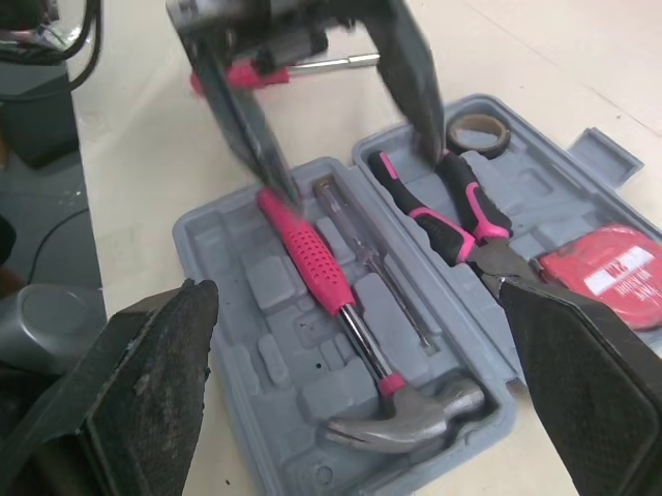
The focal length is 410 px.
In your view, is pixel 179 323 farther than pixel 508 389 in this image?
No

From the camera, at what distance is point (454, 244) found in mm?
228

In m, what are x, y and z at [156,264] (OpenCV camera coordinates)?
(-0.115, 0.009, 0.268)

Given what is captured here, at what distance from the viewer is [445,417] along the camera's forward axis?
18.5 centimetres

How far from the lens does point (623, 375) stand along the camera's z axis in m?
0.059

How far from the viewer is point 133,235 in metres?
0.285

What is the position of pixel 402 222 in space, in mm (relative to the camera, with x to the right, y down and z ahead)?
(43, -16, 242)

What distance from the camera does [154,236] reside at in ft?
0.926

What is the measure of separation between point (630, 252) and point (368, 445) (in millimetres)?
175

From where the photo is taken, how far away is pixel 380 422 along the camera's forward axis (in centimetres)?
18.7

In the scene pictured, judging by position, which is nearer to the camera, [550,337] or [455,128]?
[550,337]

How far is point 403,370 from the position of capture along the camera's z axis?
20.3cm

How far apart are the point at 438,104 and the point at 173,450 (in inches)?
6.25

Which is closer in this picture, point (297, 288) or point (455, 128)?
point (297, 288)

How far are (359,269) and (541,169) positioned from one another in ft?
0.479

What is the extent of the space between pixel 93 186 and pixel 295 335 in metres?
0.217

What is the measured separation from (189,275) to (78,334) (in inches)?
8.16

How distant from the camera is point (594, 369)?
6.5 cm

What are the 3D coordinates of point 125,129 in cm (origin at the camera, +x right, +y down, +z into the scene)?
(-17.9, -10.6, 35.3)

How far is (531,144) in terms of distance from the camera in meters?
0.286

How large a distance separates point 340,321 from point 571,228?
151 millimetres

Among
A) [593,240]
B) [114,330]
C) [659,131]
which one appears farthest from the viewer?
[659,131]

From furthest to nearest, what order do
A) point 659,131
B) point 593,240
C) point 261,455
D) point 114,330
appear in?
point 659,131 → point 593,240 → point 261,455 → point 114,330
